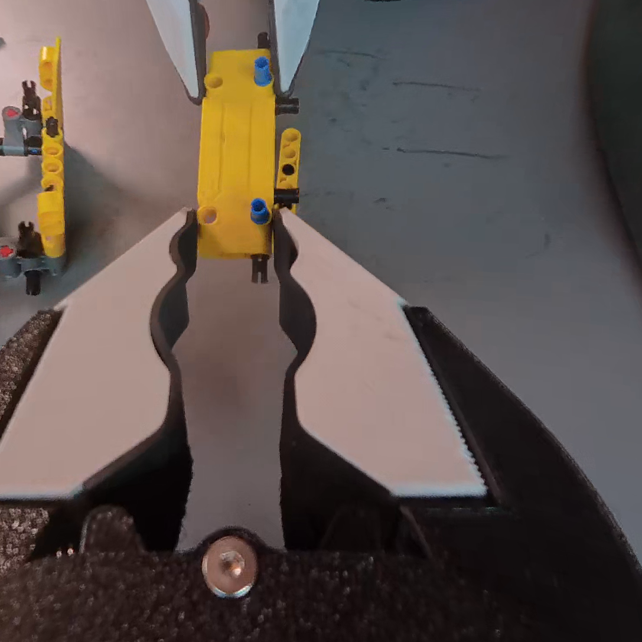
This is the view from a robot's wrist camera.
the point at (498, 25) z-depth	0.23 m
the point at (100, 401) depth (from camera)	0.07 m
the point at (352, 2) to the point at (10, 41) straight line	0.18 m
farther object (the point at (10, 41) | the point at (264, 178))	the point at (10, 41)
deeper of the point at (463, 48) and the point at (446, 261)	the point at (463, 48)
